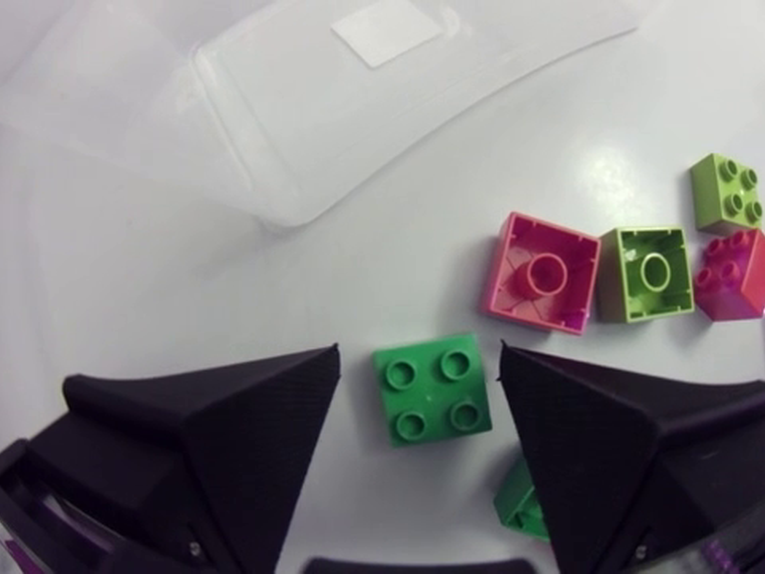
(1) Nudging the pink brick at (542, 273) so it sits further from the image's vertical centre line means moving it which way, right or left?
Solution: right
(2) Counting pixel columns from the left edge, does the olive-green brick at (647, 275) sit in a higher-numbered column than the green duplo brick at (434, 388)?
Solution: yes
(3) Suppose you tipped the photo onto its side so its top edge faced right. Which of the green duplo brick at (434, 388) or the pink brick at (542, 273) would sit nearer the right edge?
Solution: the pink brick
(4) If the wrist rolled 180 degrees so the camera is upside down, would the olive-green brick at (647, 275) show up to the left or right of the green duplo brick at (434, 388)?
Solution: left
(5) If the pink brick at (542, 273) were pushed directly toward the centre of the photo, which way would it move in the image, right or left?
Solution: left
